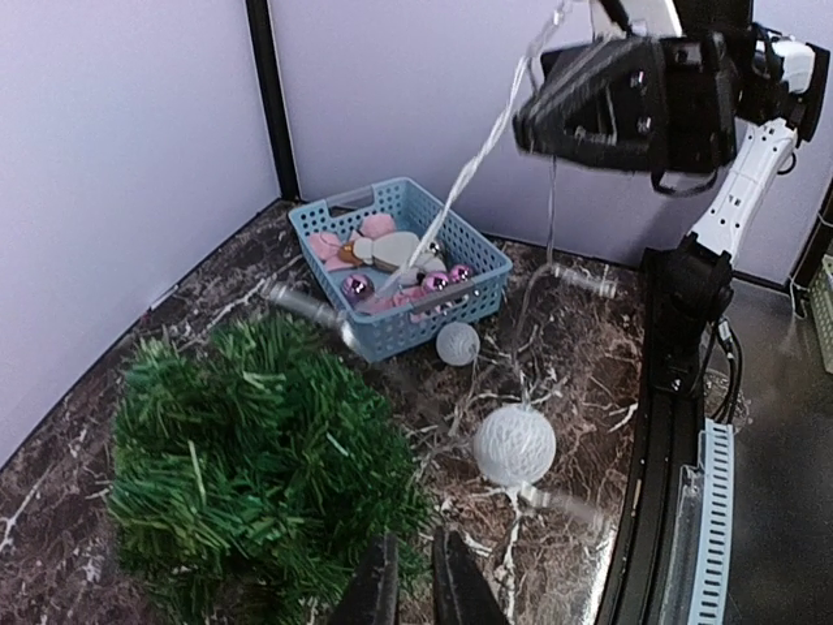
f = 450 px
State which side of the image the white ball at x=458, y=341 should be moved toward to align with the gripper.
left
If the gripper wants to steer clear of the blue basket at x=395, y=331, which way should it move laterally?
right
